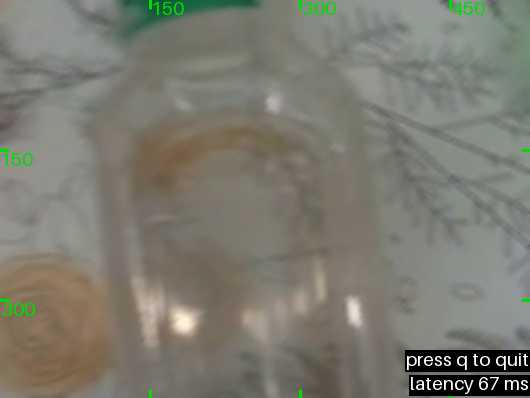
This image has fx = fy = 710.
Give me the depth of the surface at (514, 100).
I'd estimate 20.0 centimetres.
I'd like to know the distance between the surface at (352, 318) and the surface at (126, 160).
Best guess: 7.4 centimetres.
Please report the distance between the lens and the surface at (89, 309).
That's 18.4 centimetres.
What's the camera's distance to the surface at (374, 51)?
Approximately 19.8 centimetres.
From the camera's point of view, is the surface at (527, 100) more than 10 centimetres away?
Yes
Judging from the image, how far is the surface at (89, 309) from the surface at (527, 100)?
They're about 13.1 centimetres apart.
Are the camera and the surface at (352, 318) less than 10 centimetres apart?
No
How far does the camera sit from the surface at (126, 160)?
About 18.9 centimetres from the camera.
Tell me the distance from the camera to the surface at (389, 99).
19.7 centimetres.
